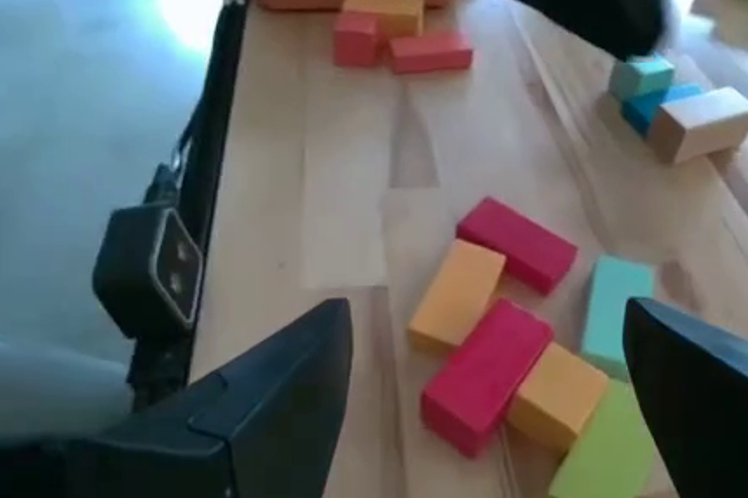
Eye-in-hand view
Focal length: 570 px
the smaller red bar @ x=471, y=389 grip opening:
30 mm.
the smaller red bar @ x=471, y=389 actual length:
63 mm.
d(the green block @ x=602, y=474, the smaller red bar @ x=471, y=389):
61 mm.
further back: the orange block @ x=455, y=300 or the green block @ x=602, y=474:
The orange block.
